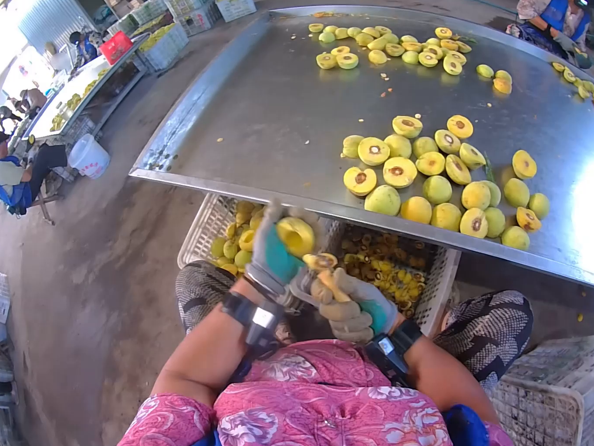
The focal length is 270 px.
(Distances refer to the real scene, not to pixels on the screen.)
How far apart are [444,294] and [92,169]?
6.614 feet

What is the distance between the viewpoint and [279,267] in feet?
1.302

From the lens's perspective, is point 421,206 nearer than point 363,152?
Yes

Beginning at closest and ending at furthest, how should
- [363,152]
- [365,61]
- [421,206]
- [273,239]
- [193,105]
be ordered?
[273,239], [421,206], [363,152], [365,61], [193,105]

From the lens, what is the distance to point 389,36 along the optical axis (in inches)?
28.73

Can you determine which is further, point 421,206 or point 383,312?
point 421,206

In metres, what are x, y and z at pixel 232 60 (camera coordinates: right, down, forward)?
(-0.259, -0.653, 0.909)

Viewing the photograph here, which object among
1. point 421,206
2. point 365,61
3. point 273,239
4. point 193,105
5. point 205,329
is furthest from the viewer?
point 193,105

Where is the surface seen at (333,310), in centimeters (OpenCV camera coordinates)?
(4.9, 11.7, 34.2)

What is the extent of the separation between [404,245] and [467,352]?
539 mm

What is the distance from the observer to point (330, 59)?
0.723 metres

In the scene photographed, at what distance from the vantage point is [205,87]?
0.848m

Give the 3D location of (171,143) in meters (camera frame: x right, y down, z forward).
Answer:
(-0.398, -0.253, 0.755)

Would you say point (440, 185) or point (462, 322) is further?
point (440, 185)

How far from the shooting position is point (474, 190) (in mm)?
423

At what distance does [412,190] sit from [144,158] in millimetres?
750

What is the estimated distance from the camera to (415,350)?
319 mm

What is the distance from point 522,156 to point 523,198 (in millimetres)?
111

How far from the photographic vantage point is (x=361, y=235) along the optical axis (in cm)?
87.6

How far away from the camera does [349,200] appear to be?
522mm

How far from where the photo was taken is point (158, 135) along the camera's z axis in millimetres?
730

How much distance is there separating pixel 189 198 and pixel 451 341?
45.47 inches

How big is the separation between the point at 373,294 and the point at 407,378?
0.439 feet
